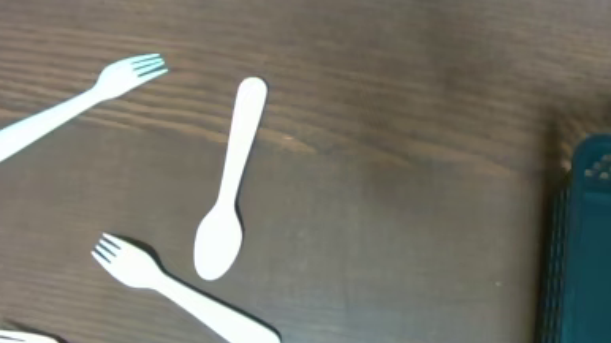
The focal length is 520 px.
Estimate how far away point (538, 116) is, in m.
0.407
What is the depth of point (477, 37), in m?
0.419
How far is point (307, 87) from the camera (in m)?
0.411
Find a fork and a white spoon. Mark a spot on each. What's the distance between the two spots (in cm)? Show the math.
Fork: pixel (133, 70), depth ≈ 41.1 cm
White spoon: pixel (219, 233), depth ≈ 38.8 cm
Offset across the image ≈ 15.1 cm
Depth offset = 41.1 - 38.8 = 2.3 cm
Straight-line distance = √(offset across the image² + depth offset²) = √(15.1² + 2.3²) = 15.3 cm
